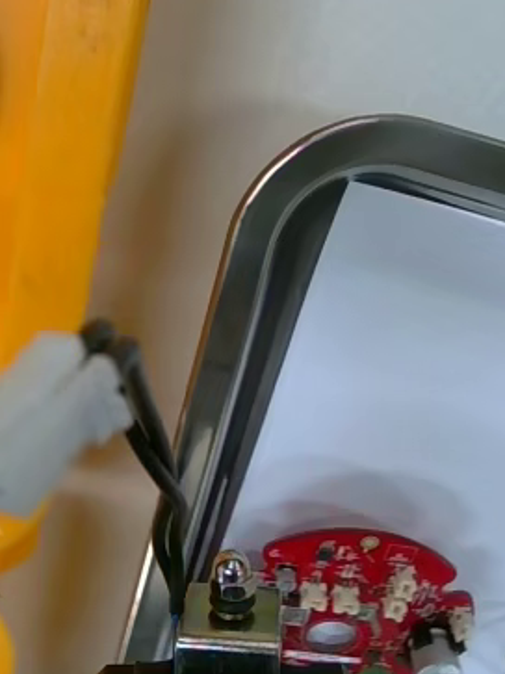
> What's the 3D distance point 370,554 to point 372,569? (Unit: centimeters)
0.7 centimeters
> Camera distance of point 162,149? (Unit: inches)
8.0 inches
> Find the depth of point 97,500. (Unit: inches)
9.6 inches
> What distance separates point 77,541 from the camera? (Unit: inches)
9.9 inches
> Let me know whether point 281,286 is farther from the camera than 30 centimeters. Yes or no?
no
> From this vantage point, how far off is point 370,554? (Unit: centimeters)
23.7 centimeters
